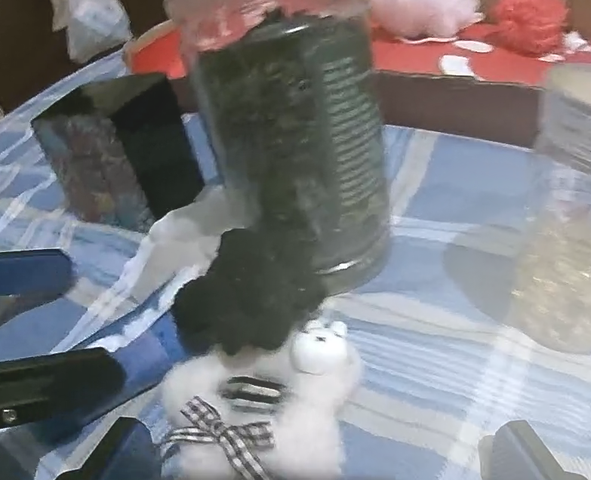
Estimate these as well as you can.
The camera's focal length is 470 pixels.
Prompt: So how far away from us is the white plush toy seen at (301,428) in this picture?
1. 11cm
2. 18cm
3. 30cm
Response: 1.

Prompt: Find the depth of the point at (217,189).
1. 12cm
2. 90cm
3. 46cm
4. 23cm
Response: 4.

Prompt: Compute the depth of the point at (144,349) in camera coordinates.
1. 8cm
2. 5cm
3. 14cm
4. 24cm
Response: 3.

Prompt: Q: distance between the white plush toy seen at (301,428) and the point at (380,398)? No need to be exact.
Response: 3cm

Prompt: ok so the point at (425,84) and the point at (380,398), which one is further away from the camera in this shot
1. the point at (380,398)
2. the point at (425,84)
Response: 2.

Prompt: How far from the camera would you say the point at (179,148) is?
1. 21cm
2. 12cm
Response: 1.

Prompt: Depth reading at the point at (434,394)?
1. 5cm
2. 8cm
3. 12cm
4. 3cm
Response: 3.

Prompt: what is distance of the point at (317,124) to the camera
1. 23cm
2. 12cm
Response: 2.

